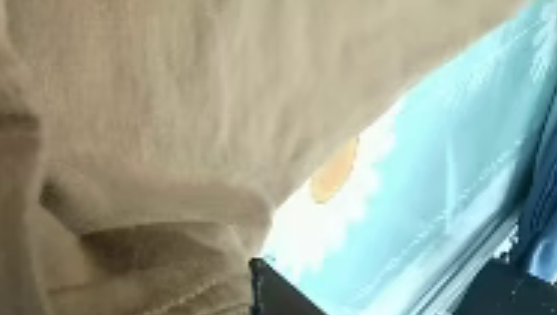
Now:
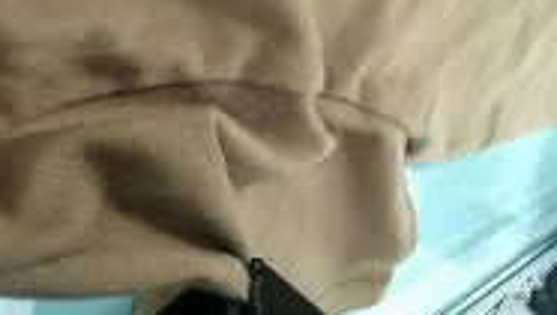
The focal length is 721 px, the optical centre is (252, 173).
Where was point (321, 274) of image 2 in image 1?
out of view
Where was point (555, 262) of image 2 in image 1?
[468, 282]
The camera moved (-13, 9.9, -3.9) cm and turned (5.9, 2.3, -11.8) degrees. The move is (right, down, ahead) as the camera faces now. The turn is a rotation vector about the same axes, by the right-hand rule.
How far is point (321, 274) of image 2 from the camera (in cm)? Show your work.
Same point in image 1: out of view, so can't triangulate
Depth: about 27.2 cm
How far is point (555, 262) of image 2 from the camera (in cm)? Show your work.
Same point in image 1: (468, 282)
Lens distortion: small
With the camera's turn undone = (468, 282) rotated by (-5.9, -2.3, 11.8) degrees = (407, 397)
Parallax in x = 407 - 555 = -148 px
Pixels from centre = 407 - 252 = 155 px
Depth = (focal length * move right - pixels from centre * move ahead) / parallax = (721 * (-13) - 155 * (-3.9)) / (-148) = (-9373 - (-604.5)) / (-148) = -8768.5 / (-148) = 59.2 cm
